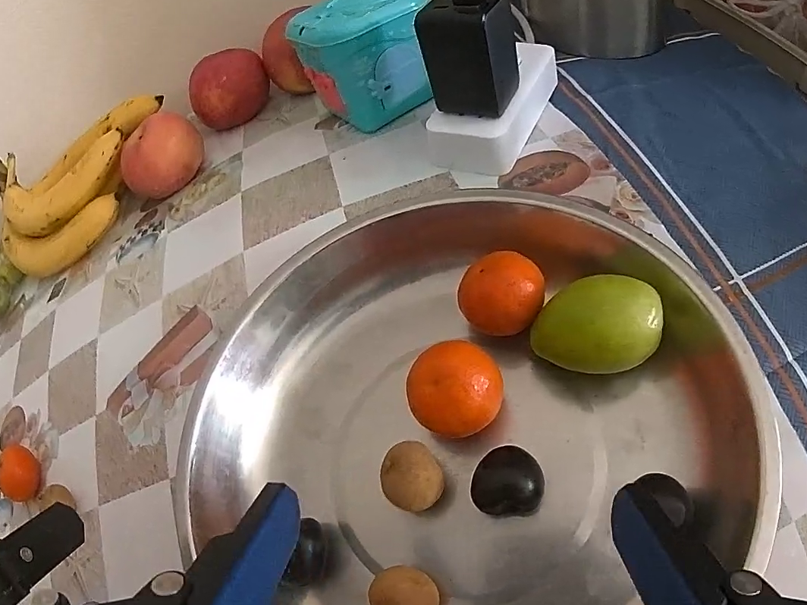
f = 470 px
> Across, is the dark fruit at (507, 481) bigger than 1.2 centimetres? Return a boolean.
true
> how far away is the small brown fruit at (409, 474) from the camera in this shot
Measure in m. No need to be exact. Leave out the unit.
0.16
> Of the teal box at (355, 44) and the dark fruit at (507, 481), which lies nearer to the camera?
dark fruit
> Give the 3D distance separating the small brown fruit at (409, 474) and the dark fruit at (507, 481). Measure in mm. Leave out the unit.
35
